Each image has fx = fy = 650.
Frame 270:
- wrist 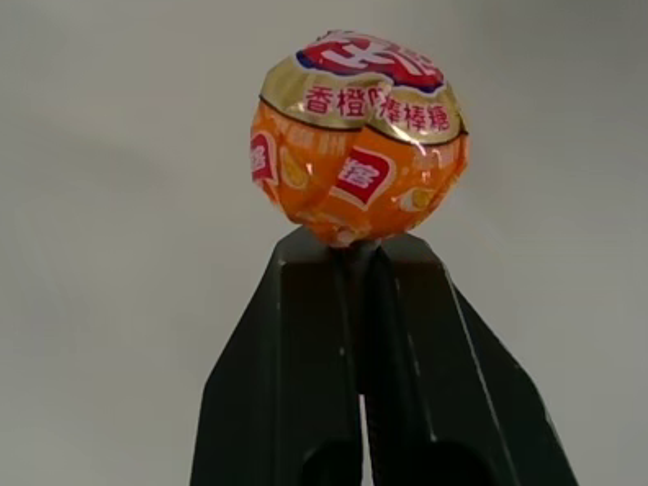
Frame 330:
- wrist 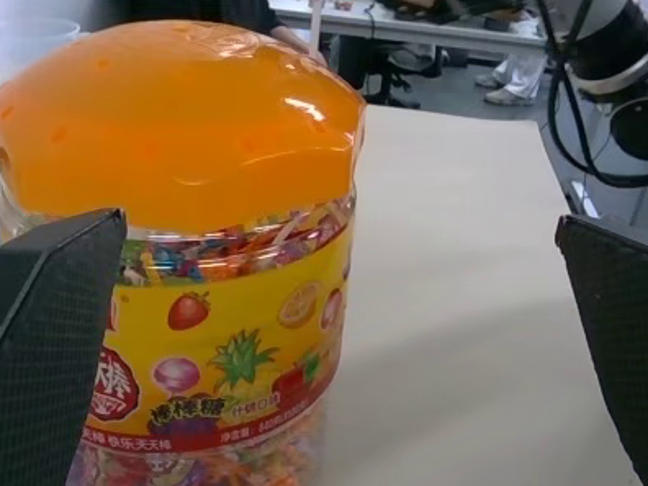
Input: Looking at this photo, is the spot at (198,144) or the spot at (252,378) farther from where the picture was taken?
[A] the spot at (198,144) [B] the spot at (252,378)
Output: B
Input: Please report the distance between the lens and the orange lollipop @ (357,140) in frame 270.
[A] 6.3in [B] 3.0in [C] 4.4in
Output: B
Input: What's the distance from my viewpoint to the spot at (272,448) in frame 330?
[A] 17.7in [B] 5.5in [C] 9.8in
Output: C
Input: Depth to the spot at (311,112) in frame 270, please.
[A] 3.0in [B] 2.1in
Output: A
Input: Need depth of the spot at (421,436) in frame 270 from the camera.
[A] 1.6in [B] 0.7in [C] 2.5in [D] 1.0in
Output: C
